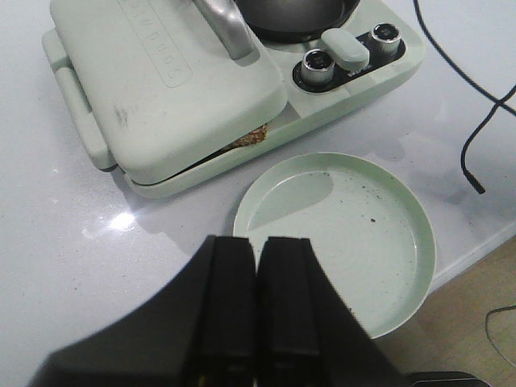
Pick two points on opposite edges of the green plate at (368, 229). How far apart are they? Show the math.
True span ≈ 18.3 cm
Opposite edges: (263, 173), (429, 288)
Span in the image = √((429 − 263)² + (288 − 173)²) = 202 px
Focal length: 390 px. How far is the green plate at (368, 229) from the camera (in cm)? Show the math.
Distance = focal length × true span / span in the image = 390 × 18.3 / 202 = 35.3 cm
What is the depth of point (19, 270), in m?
0.378
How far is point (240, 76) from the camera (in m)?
0.346
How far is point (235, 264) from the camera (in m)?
0.098
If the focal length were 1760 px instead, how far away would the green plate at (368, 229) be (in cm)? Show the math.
Distance = focal length × true span / span in the image = 1760 × 18.3 / 202 = 159.4 cm
